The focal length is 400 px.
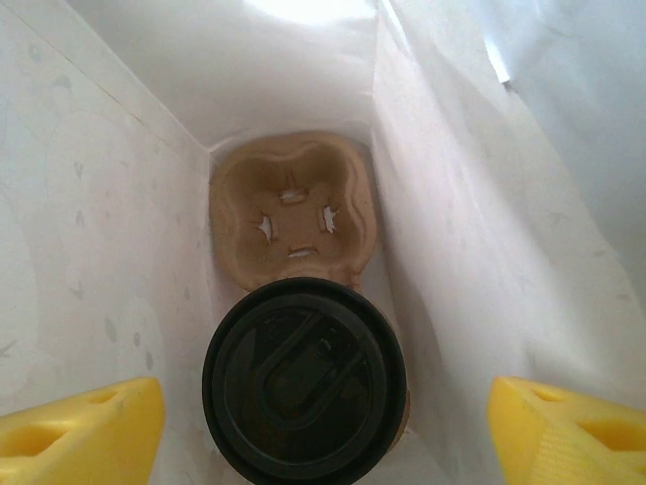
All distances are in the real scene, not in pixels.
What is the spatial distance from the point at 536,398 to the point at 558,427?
10 millimetres

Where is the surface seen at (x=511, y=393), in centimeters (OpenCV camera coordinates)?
(3.9, 3.1, 8.2)

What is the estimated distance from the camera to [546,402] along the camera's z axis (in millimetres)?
76

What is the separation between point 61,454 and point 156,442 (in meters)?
0.03

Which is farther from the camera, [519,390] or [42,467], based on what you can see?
[519,390]

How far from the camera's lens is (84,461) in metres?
0.07

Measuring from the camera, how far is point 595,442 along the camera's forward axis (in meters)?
0.06

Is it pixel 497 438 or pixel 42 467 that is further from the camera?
pixel 497 438

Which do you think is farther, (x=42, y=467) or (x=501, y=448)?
(x=501, y=448)

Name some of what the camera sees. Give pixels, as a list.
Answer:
- takeout coffee [303, 379]
- brown pulp carrier [293, 207]
- paper bag [485, 202]

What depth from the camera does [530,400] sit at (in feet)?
0.25

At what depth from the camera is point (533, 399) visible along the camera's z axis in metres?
0.08

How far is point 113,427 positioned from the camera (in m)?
0.07

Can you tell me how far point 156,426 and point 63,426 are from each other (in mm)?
25

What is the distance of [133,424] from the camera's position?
0.267ft

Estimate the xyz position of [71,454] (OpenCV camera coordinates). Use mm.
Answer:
(-40, 33, 63)

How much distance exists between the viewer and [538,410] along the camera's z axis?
0.07 metres
